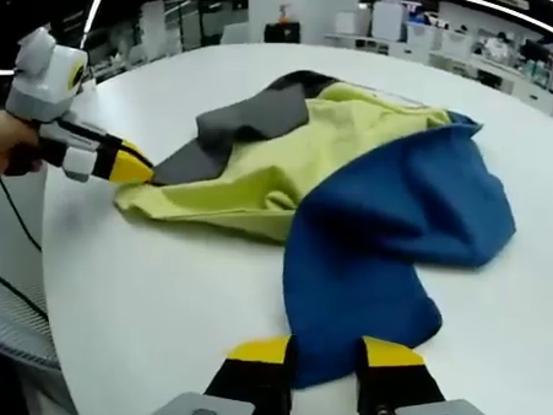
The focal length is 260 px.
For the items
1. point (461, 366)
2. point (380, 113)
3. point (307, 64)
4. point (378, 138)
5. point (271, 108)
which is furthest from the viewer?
point (307, 64)

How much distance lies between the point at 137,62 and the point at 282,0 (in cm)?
306.9

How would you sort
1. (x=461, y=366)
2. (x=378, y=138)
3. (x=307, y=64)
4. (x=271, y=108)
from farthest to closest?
1. (x=307, y=64)
2. (x=271, y=108)
3. (x=378, y=138)
4. (x=461, y=366)

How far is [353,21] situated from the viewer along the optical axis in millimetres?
2041

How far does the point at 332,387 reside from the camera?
0.09m

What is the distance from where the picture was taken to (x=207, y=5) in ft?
12.01

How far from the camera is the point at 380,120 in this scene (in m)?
0.23

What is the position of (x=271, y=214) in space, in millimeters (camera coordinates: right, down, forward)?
(-3, 4, 165)

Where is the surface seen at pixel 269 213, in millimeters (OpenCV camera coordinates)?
(-5, 4, 166)

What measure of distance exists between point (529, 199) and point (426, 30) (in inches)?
91.72

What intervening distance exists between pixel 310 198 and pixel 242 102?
0.898 ft

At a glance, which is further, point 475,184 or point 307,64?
point 307,64

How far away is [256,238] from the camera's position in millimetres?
171

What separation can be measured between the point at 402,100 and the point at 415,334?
16.50 inches

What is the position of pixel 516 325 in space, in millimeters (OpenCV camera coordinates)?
(133, 68, 88)

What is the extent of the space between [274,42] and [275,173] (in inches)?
111.77

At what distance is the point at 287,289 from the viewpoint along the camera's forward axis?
118 millimetres

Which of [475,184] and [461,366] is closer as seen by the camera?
[461,366]

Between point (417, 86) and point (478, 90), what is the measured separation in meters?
0.29

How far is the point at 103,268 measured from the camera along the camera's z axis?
16.4 cm

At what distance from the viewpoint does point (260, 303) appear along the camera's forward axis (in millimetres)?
133

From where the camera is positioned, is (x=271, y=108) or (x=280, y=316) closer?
(x=280, y=316)

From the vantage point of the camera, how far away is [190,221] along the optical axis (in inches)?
7.49
